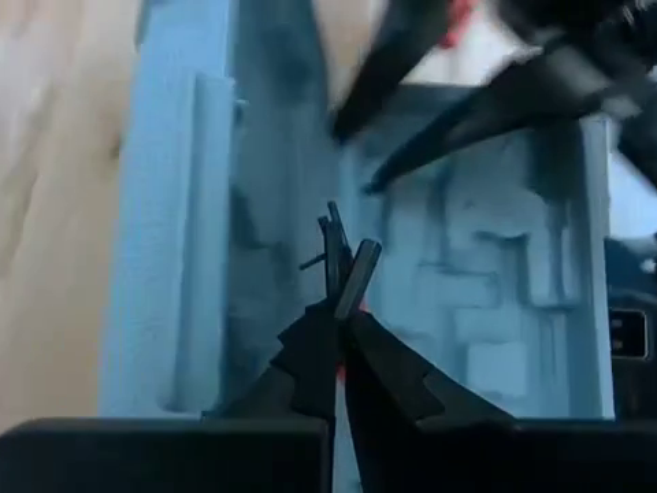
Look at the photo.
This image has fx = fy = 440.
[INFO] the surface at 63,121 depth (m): 0.134
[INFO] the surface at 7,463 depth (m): 0.034
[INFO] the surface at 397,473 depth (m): 0.064
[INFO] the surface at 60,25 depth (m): 0.136
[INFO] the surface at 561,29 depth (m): 0.159
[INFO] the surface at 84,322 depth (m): 0.132
